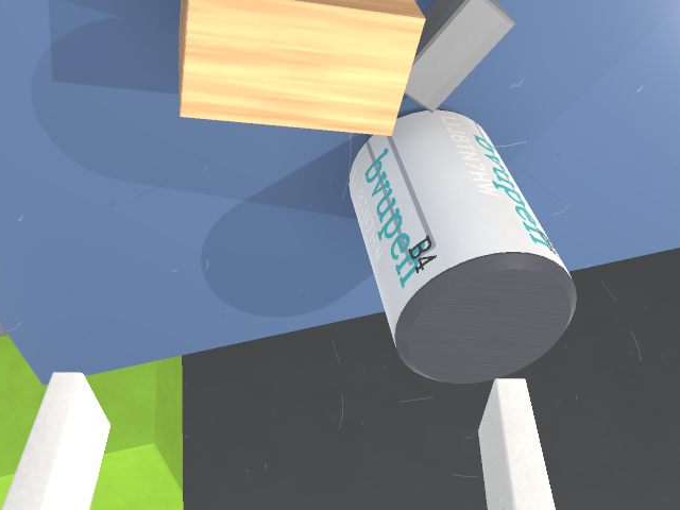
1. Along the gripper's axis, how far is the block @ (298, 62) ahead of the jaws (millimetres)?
Approximately 141 millimetres.
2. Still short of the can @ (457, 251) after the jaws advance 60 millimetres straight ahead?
Yes.
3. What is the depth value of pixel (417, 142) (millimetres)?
Approximately 314 millimetres.
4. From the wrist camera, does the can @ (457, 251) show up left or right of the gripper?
Right.
